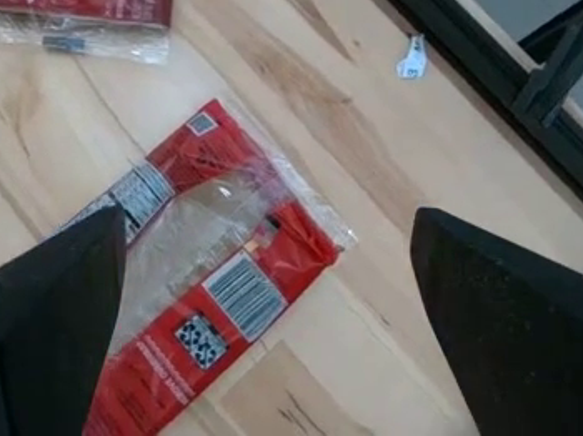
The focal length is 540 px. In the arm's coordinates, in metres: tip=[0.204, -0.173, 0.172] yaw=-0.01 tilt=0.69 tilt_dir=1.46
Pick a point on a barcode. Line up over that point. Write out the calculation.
Barcode: at (250, 300)
Going straight down, the gripper lands at: (213, 286)
Offset right in the picture: about 0.019 m
Offset up in the picture: about -0.006 m
Picture right, in the arm's axes = (cos(yaw), sin(yaw)) = (cos(-0.01), sin(-0.01)) = (1.000, -0.010)
Picture up, in the arm's axes = (-sin(yaw), cos(yaw)) = (0.010, 1.000)
Move = offset right * picture right + offset up * picture up = 0.019 * (1.000, -0.010) + (-0.006) * (0.010, 1.000) = (0.019, -0.006) m
Goal = tip + move = (0.204, -0.173) + (0.019, -0.006) = (0.223, -0.179) m
Length of the move = sqrt(0.019^2 + (-0.006)^2) = 0.01992 m
Lined up to begin with (within 0.02 m)? 0.01992 < 0.02, so yes
